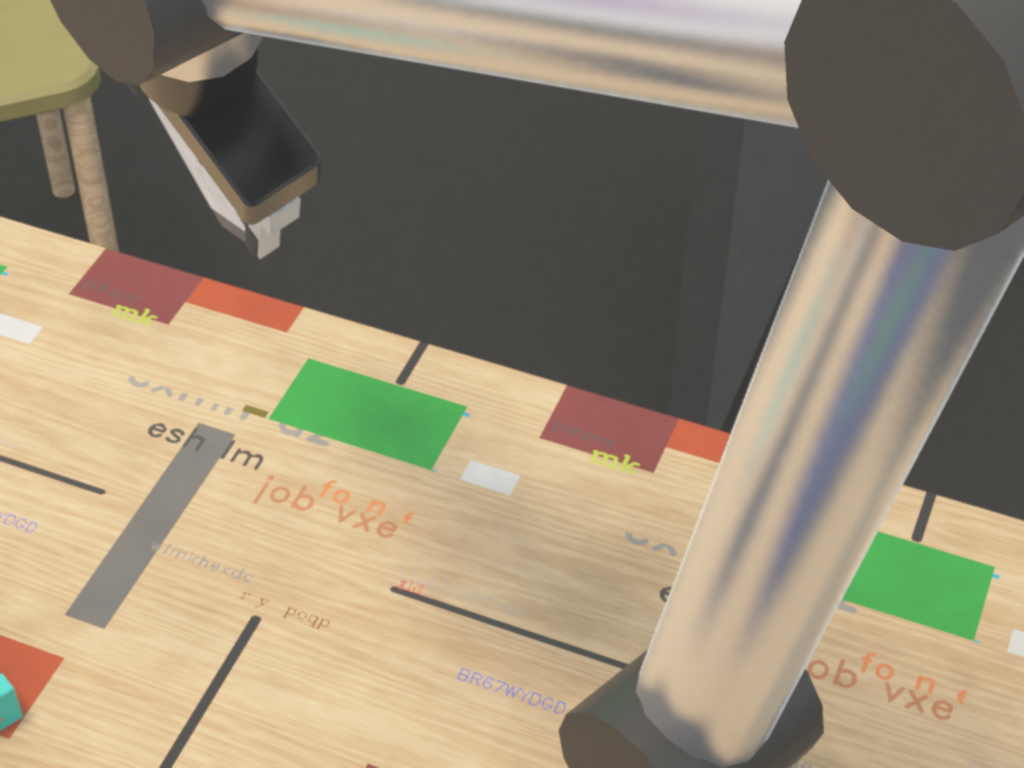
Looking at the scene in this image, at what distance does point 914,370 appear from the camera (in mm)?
635

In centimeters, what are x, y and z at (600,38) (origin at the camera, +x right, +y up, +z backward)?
(2.8, 11.0, -61.1)

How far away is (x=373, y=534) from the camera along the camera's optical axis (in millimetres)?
1152

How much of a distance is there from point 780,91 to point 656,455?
24.89 inches

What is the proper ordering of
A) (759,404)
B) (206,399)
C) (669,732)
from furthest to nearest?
(206,399)
(669,732)
(759,404)

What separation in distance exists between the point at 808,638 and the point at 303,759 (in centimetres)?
35.9

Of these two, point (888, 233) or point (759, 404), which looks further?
point (759, 404)

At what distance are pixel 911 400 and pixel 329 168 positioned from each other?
74.91 inches

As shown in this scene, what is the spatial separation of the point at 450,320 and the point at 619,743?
145.0 centimetres

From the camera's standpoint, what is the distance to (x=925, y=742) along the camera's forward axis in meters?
1.056

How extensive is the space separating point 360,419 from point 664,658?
420 millimetres

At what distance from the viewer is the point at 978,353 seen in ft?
7.468

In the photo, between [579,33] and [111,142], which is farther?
[111,142]

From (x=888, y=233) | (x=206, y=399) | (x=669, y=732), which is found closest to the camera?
(x=888, y=233)

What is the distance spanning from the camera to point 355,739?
1.053 m

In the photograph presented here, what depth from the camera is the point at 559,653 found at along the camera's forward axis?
1094 mm

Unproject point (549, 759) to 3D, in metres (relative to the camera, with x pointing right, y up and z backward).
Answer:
(0.020, -0.204, -1.046)

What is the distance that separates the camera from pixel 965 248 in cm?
58.5

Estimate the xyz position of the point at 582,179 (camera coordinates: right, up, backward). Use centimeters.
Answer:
(9.1, 26.4, -248.5)

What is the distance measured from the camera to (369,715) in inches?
41.89

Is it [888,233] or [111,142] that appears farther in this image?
[111,142]

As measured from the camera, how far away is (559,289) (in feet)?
7.688

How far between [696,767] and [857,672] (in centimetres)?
24.3
